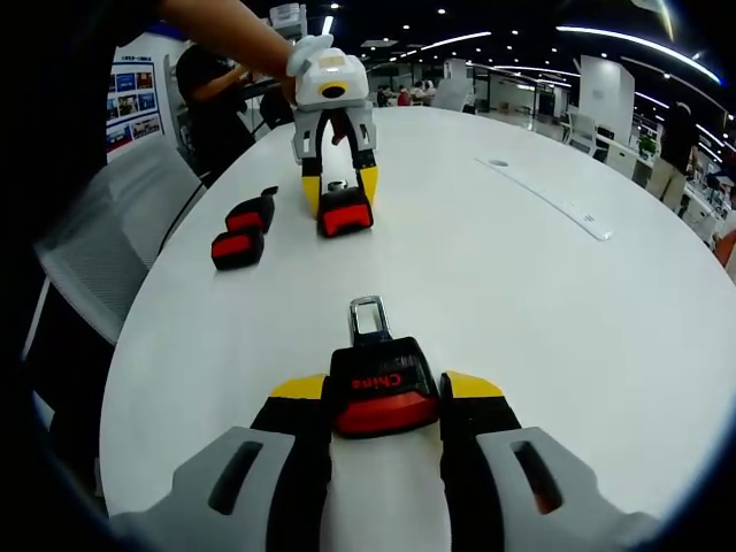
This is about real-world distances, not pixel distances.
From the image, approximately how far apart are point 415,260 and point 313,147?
0.556ft

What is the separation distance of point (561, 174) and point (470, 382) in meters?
0.528

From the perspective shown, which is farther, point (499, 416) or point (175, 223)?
point (175, 223)

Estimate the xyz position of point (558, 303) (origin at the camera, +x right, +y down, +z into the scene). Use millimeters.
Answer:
(142, 24, 150)

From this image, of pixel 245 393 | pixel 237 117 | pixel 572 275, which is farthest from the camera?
pixel 237 117

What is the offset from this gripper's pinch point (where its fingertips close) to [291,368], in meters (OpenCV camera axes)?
(-0.055, -0.003, 0.009)

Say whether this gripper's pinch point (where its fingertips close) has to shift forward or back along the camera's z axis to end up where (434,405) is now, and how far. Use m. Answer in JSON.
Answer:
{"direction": "back", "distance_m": 0.030}

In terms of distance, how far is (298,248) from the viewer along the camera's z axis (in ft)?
0.744

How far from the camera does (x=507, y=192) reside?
11.69 inches

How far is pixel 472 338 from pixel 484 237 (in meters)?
0.117

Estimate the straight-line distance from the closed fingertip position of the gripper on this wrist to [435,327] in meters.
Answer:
0.049

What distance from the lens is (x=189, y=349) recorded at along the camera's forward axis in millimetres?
143

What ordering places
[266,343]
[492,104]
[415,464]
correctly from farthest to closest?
[492,104] > [266,343] > [415,464]

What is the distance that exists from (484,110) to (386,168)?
6.718 m

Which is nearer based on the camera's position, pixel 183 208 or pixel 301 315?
pixel 301 315

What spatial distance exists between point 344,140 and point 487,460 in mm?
718

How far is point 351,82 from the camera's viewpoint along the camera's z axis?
18.1 cm

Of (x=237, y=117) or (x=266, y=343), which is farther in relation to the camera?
(x=237, y=117)

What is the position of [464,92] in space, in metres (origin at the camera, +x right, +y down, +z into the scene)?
(0.579, -1.179, 1.208)

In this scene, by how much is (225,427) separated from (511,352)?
179mm

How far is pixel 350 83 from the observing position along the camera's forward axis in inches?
7.16

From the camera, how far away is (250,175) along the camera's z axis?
47.5 centimetres

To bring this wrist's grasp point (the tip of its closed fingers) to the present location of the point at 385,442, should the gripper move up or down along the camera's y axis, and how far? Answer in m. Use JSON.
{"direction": "down", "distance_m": 0.023}

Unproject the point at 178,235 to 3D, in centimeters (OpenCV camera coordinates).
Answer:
(-32.0, -5.9, 29.7)

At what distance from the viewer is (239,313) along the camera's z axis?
0.170m

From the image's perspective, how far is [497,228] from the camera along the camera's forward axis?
0.230 meters

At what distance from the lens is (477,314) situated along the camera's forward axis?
0.153 metres
